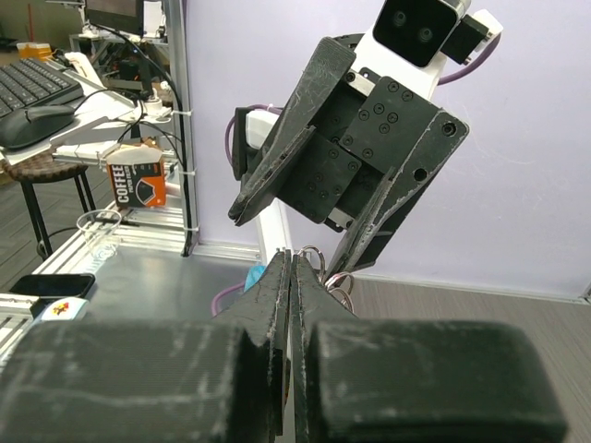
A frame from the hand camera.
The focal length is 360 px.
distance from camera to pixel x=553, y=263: 86cm
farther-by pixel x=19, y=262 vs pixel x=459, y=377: 193cm
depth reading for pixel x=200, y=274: 80cm
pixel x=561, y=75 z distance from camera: 65cm
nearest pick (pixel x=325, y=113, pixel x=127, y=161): Pixel x=325, y=113
